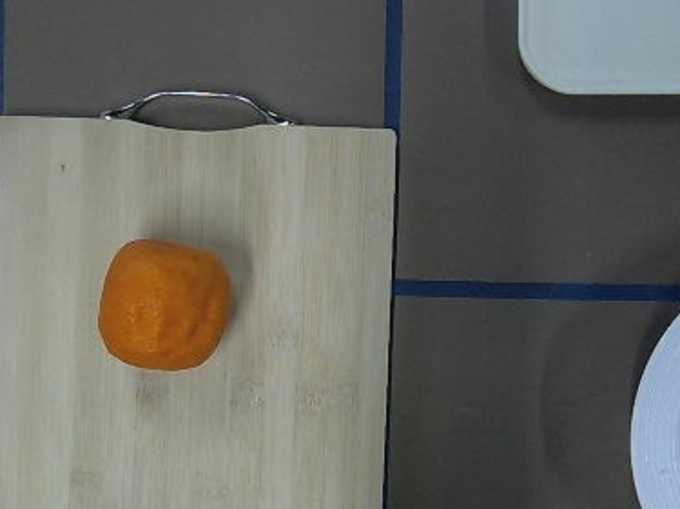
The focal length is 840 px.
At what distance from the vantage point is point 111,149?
509 millimetres

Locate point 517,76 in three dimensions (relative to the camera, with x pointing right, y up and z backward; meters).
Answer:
(0.108, 0.108, -0.522)

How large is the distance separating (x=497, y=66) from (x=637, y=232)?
0.133 meters

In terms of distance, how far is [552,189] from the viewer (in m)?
0.523

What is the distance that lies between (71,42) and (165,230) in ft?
0.426

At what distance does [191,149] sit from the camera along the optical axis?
51.0 cm

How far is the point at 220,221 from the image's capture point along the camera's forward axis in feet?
1.674

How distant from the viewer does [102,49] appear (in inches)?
20.25

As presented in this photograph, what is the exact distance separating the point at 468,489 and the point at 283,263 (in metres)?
0.182

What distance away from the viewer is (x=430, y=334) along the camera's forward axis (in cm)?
52.1

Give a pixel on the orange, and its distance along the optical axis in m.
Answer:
(165, 305), 0.437 m

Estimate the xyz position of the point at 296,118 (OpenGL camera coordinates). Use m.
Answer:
(-0.027, 0.083, -0.518)

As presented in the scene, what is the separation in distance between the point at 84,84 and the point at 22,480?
248 mm

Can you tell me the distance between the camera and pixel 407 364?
521 mm

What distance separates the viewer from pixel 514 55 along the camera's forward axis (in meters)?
0.522
